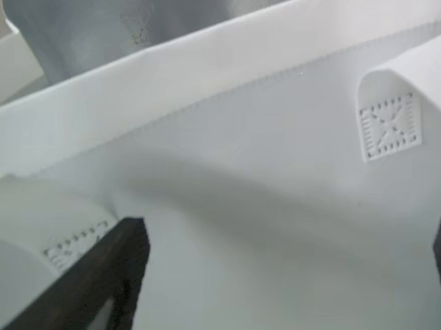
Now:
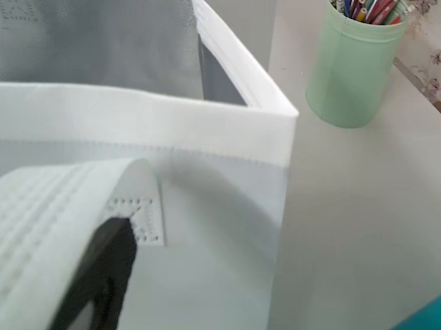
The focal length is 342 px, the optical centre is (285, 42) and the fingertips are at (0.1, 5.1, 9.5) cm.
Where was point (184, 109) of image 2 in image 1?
out of view
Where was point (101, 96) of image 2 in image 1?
out of view
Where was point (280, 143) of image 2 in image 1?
out of view
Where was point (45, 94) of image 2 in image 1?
[324, 0]
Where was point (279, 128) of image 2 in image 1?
out of view
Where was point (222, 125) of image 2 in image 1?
out of view
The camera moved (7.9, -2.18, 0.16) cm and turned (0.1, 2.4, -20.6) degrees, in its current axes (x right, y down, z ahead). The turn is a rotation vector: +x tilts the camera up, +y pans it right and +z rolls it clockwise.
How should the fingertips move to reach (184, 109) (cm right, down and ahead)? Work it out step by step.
Same point in image 1: out of view, so can't triangulate
Depth by eye ~ 10.0 cm
Right of the camera ~ -3.0 cm
Down from the camera ~ 1.8 cm
From the fingertips = (right, down, depth) - fingertips = (-3.0, 1.8, 10.0) - (0.1, 5.1, 9.5) = (-3.1, -3.3, 0.5) cm
Between the fingers? no
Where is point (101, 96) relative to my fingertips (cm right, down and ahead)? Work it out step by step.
Same point in image 1: out of view, so can't triangulate
Depth by eye ~ 9.8 cm
Right of the camera = (x - centre x) * depth / focal length = (101 - 285) * 9.8 / 342 = -5.3 cm
Down from the camera = (y - centre y) * depth / focal length = (96 - 42) * 9.8 / 342 = 1.5 cm
From the fingertips = (right, down, depth) - fingertips = (-5.3, 1.5, 9.8) - (0.1, 5.1, 9.5) = (-5.4, -3.6, 0.3) cm
Between the fingers? no
